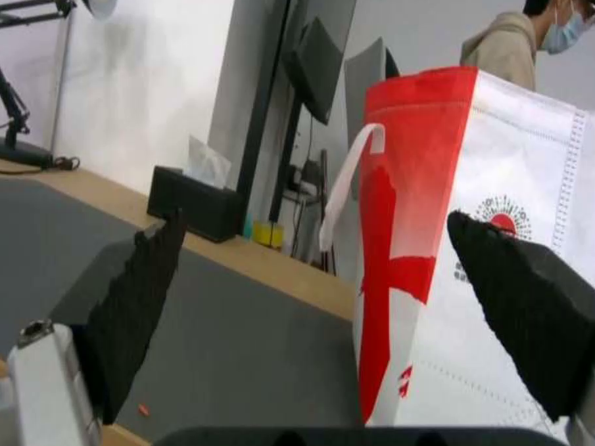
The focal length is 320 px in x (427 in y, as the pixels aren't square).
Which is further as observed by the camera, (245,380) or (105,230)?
(105,230)

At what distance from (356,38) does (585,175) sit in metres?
2.855

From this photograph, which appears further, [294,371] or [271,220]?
[271,220]

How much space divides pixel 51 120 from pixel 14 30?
0.227 metres

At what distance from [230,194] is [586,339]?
755mm

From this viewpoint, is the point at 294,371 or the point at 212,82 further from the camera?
the point at 212,82

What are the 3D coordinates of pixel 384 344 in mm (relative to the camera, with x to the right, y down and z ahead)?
(76, 80, 278)

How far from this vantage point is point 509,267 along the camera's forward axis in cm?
9.6

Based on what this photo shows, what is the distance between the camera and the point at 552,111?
0.827 ft

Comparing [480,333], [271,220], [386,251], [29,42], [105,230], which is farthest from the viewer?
[271,220]

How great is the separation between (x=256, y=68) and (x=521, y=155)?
0.990 m

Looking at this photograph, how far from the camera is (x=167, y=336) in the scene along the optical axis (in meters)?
0.386

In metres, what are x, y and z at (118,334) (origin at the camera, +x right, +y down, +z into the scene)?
(-0.047, 0.022, 0.082)

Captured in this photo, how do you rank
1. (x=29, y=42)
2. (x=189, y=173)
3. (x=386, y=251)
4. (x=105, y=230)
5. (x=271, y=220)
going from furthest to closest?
(x=271, y=220), (x=29, y=42), (x=189, y=173), (x=105, y=230), (x=386, y=251)

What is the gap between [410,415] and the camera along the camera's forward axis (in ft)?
0.841

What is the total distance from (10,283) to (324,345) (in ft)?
1.358

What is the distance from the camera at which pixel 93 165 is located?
3.301 feet

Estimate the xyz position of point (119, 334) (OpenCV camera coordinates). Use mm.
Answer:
(-47, 22, 83)

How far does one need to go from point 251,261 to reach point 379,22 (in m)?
2.589

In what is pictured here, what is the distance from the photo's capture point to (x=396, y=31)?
8.977 feet

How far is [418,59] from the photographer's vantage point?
2703 mm

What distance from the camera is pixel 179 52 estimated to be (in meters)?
0.935

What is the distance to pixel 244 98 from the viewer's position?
1084 mm
